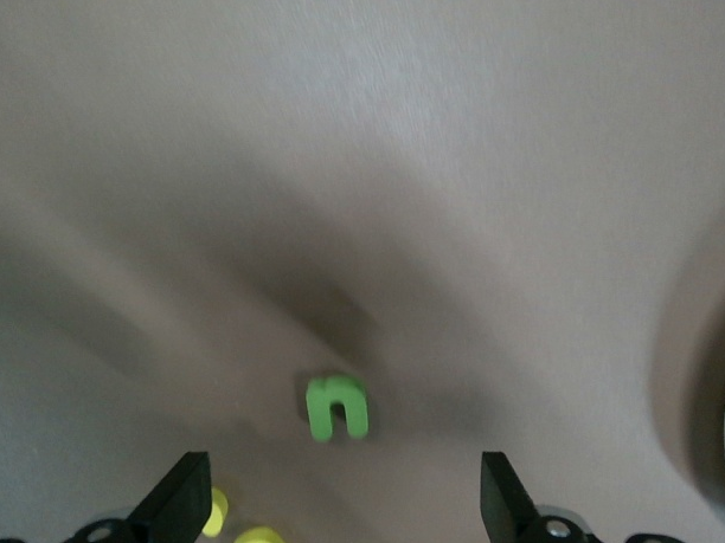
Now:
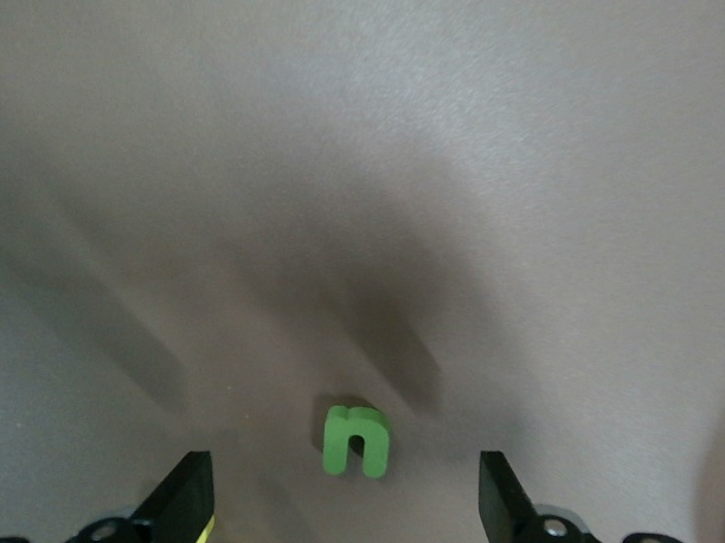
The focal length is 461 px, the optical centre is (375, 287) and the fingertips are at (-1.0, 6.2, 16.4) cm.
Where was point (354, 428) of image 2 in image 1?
[333, 396]
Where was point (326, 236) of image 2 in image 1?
[295, 231]
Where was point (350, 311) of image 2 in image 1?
[322, 297]
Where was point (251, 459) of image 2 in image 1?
[246, 439]
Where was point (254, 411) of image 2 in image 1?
[241, 392]
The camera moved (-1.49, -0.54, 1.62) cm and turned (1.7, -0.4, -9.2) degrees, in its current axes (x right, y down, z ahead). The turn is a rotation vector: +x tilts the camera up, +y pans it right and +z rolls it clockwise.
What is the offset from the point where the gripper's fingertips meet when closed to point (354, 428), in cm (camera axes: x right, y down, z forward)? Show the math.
In image 1: (333, 396)
Lens distortion: small
Without the rotation = (333, 396) rotated by (-1.7, 0.4, 9.2) degrees = (318, 402)
Parallax in x = 318 - 354 = -36 px
Pixels from centre = 318 - 375 = -57 px
Depth = (focal length * move right - pixels from centre * move ahead) / parallax = (461 * (-1.49) - (-57) * 1.62) / (-36) = (-686.89 - (-92.34)) / (-36) = -594.55 / (-36) = 16.5 cm
Right of the camera = (x - centre x) * depth / focal length = (354 - 375) * 16.5 / 461 = -0.8 cm
Down from the camera = (y - centre y) * depth / focal length = (428 - 287) * 16.5 / 461 = 5.0 cm
From the fingertips = (right, down, depth) - fingertips = (-0.8, 5.0, 16.5) - (-1.0, 6.2, 16.4) = (0.2, -1.2, 0.1) cm
If I closed now, would that point be between the fingertips? maybe
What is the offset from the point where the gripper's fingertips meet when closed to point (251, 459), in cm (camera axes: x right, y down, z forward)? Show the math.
In image 1: (246, 439)
Lens distortion: small
Without the rotation = (246, 439) rotated by (-1.7, 0.4, 9.2) degrees = (224, 431)
Parallax in y = 431 - 459 = -28 px
Pixels from centre = 431 - 287 = 144 px
Depth = (focal length * move down - pixels from centre * move ahead) / parallax = (461 * (-0.54) - 144 * 1.62) / (-28) = (-248.94 - 233.28) / (-28) = -482.22 / (-28) = 17.2 cm
Right of the camera = (x - centre x) * depth / focal length = (251 - 375) * 17.2 / 461 = -4.6 cm
Down from the camera = (y - centre y) * depth / focal length = (459 - 287) * 17.2 / 461 = 6.4 cm
From the fingertips = (right, down, depth) - fingertips = (-4.6, 6.4, 17.2) - (-1.0, 6.2, 16.4) = (-3.6, 0.2, 0.8) cm
If I closed now, would that point be between the fingertips? maybe
